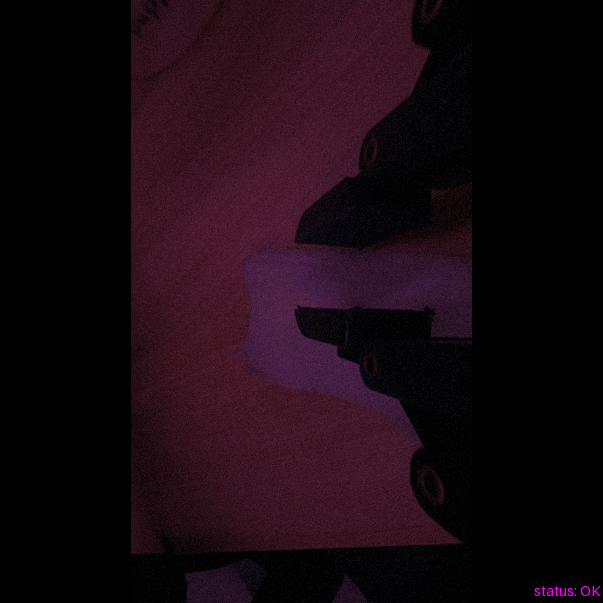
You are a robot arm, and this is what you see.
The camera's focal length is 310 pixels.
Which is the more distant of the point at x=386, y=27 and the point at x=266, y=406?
point at x=266, y=406
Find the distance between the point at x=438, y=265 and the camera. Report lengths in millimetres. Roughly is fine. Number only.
98
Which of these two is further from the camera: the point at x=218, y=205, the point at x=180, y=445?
point at x=180, y=445
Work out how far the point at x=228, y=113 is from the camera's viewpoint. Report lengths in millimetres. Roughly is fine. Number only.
132
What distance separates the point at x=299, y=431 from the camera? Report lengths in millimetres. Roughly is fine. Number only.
152
